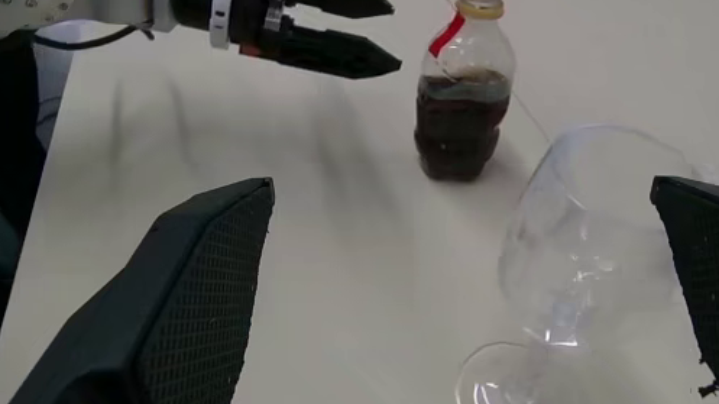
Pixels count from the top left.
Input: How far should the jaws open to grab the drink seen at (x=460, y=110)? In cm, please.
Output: 5.7 cm
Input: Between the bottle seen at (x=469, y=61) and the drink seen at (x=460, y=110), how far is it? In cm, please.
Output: 3.7 cm
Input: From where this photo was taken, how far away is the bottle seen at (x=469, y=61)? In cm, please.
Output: 37.0 cm
